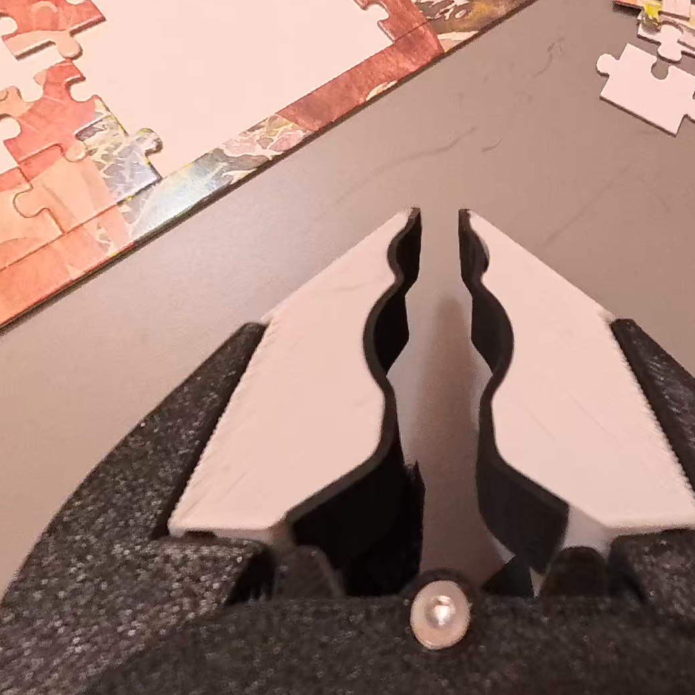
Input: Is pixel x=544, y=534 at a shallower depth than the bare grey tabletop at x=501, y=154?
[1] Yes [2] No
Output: [1] Yes
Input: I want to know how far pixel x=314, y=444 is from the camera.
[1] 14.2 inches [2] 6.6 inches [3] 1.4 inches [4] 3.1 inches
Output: [4] 3.1 inches
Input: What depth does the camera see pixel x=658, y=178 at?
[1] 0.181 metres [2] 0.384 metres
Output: [1] 0.181 metres
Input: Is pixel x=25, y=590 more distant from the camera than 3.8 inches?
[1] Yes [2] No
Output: [2] No
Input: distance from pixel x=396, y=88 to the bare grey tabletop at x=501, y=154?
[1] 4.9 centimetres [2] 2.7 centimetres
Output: [1] 4.9 centimetres
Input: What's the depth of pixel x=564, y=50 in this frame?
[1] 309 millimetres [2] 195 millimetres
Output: [2] 195 millimetres
